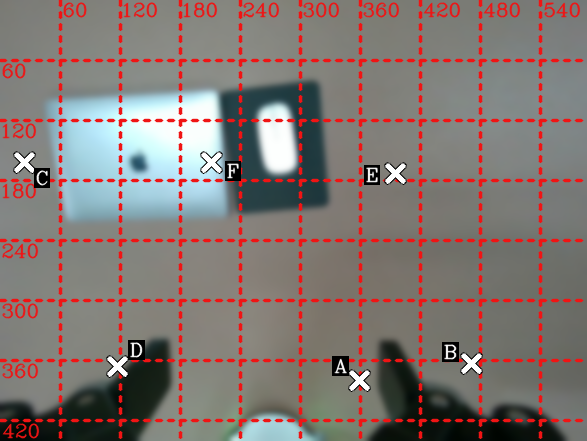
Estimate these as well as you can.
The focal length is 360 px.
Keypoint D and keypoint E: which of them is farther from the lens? Keypoint D.
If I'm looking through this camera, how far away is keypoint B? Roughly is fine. ~68 cm.
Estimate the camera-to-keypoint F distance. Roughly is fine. ~60 cm.
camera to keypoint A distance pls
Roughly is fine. ~70 cm.
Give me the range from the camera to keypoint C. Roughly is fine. ~63 cm.
